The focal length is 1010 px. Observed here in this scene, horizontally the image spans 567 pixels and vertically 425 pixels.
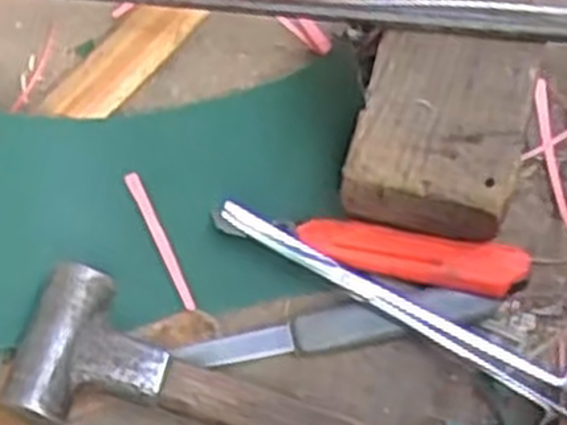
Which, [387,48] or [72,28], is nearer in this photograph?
[387,48]

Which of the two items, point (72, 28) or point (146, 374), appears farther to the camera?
point (72, 28)

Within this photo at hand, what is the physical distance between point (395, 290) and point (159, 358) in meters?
0.144

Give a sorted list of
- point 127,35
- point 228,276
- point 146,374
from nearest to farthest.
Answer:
point 146,374, point 228,276, point 127,35

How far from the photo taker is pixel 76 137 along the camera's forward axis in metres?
0.643

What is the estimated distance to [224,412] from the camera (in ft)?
1.840

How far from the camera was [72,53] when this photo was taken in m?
0.698

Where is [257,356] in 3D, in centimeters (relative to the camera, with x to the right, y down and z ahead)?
(-1.5, 8.5, 59.4)

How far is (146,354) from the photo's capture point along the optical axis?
56.9 centimetres

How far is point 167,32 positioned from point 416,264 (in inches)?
9.10

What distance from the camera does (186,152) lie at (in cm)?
65.2

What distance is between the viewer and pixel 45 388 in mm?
548

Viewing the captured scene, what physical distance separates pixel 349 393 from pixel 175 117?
0.698 ft

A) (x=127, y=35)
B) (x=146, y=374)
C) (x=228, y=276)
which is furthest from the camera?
(x=127, y=35)

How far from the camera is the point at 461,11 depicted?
0.611m

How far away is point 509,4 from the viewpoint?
0.609 m

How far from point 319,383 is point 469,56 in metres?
0.213

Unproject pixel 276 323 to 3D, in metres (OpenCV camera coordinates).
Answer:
(-0.004, 0.066, 0.603)

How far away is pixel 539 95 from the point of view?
674 millimetres

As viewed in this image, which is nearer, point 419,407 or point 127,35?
point 419,407

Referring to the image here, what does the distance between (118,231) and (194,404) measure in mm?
129

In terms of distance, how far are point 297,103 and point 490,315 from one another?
18.1cm

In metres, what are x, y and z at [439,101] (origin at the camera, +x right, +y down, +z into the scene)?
(0.091, -0.065, 0.596)
